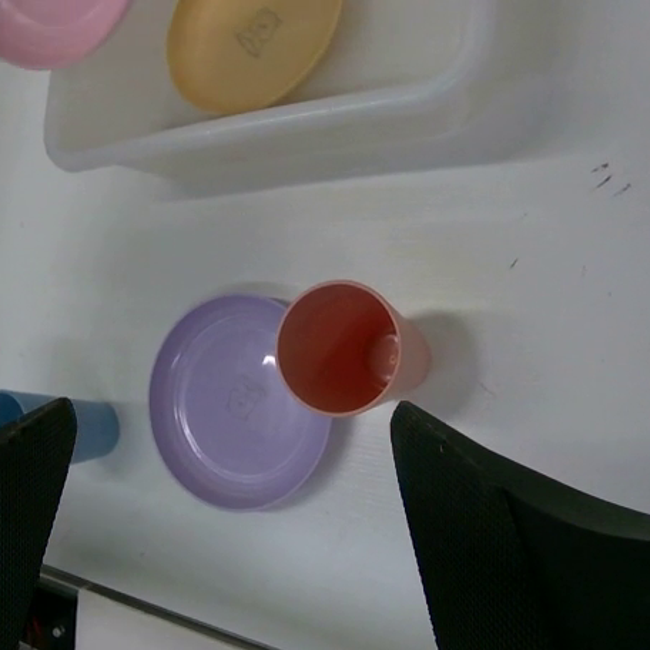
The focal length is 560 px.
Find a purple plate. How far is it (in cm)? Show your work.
Position in the image: (235, 438)
Edges: (194, 312), (273, 504)
Apparent size = sqrt((273 - 194)^2 + (504 - 312)^2) = 208 px
Actual size: about 19.7 cm
Depth = focal length * actual size / apparent size = 560 * 19.7 / 208 = 53.0 cm
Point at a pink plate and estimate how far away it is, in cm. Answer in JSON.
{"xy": [36, 34], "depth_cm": 40.7}
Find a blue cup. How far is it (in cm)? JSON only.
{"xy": [2, 406], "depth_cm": 54.4}
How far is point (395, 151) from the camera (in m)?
0.478
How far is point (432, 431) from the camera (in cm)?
11.6
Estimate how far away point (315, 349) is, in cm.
40.5
